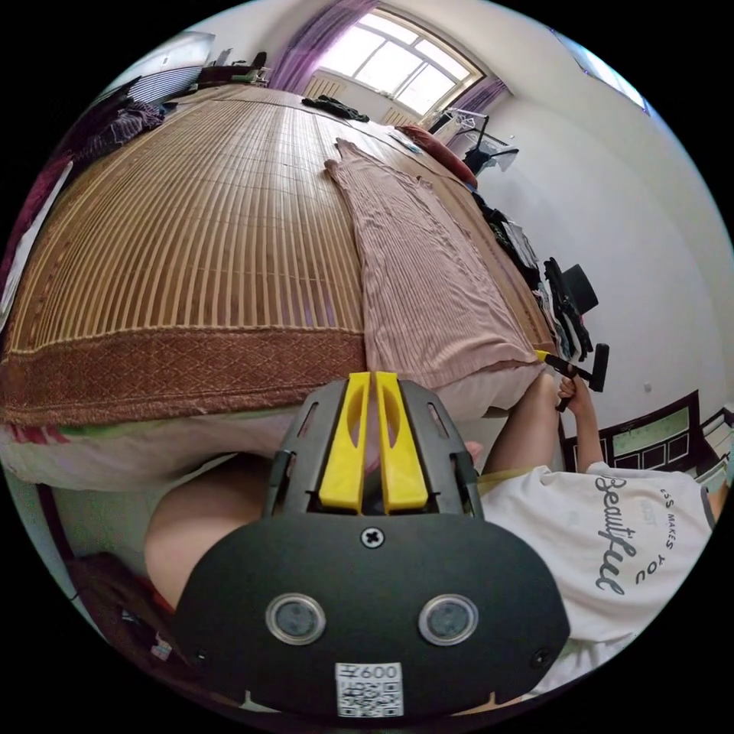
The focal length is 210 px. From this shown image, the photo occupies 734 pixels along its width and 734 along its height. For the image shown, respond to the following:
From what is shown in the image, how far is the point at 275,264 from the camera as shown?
0.777 feet

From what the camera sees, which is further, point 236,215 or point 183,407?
point 236,215

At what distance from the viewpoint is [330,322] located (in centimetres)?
25.6

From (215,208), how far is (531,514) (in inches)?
31.07

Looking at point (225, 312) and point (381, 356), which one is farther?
point (381, 356)

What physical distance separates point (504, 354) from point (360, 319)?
1.272 ft

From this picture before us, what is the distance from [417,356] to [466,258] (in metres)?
0.445

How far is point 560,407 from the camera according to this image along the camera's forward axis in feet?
1.808

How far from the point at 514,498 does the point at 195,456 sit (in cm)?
60.1

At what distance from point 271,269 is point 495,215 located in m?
1.439

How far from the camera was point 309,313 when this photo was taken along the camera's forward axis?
244 mm

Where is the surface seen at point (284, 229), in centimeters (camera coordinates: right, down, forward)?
(-13.0, -21.3, 25.9)

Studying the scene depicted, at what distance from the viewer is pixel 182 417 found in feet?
0.462

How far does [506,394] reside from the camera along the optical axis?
571 millimetres

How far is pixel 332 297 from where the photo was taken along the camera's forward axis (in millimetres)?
270

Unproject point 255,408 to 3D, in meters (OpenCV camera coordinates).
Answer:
(-0.108, 0.031, 0.181)

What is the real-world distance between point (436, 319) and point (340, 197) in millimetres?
328

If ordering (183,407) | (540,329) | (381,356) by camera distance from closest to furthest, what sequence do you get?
(183,407), (381,356), (540,329)

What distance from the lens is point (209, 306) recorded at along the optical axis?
0.175 meters

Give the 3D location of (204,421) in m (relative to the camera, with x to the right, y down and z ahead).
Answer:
(-0.149, 0.041, 0.154)

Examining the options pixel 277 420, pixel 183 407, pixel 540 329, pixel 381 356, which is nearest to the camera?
pixel 183 407

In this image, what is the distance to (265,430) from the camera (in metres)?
0.193

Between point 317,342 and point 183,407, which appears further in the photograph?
point 317,342
